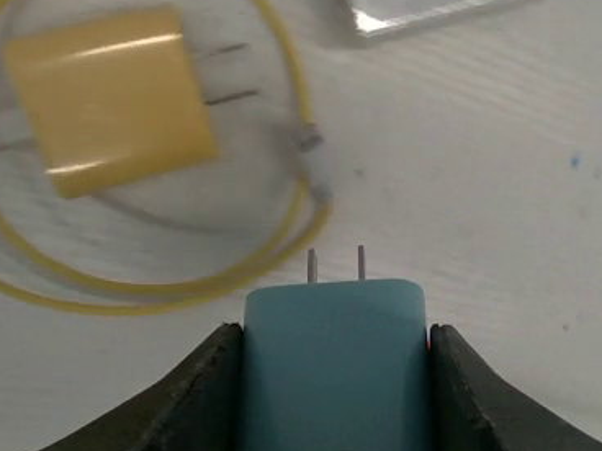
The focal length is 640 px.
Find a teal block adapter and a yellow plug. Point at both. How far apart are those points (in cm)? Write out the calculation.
Teal block adapter: pixel (336, 402), depth ~ 12.5 cm
Yellow plug: pixel (107, 85), depth ~ 15.7 cm
Offset in the image plane ~ 9.1 cm
Depth offset = 15.7 - 12.5 = 3.2 cm
Total distance = sqrt(offset in the image plane**2 + depth offset**2) = sqrt(9.1**2 + 3.2**2) = 9.6 cm
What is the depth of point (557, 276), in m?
0.234
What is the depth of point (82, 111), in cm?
15.7
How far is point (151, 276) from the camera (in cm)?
19.9
